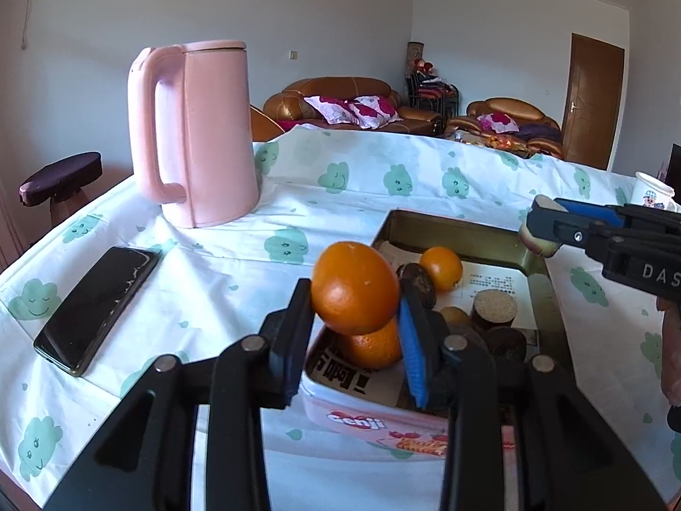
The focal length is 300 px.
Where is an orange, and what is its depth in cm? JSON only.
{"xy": [356, 291], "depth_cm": 10.0}
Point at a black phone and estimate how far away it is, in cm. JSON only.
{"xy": [121, 269], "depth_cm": 21.7}
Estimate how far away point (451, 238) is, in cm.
27.9
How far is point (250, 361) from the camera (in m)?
0.069
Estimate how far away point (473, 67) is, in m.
3.831
